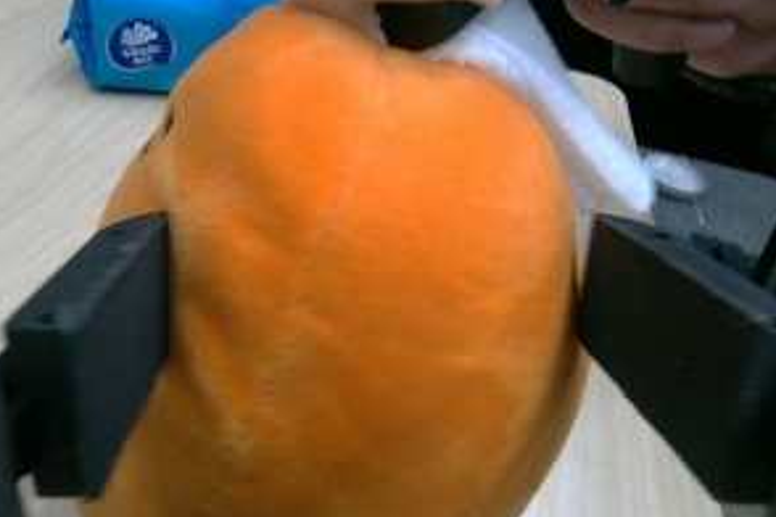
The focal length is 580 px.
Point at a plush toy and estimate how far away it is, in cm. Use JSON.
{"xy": [362, 399], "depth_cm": 7.2}
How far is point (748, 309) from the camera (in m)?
0.06
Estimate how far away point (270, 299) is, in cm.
7.4
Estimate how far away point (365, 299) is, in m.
0.07
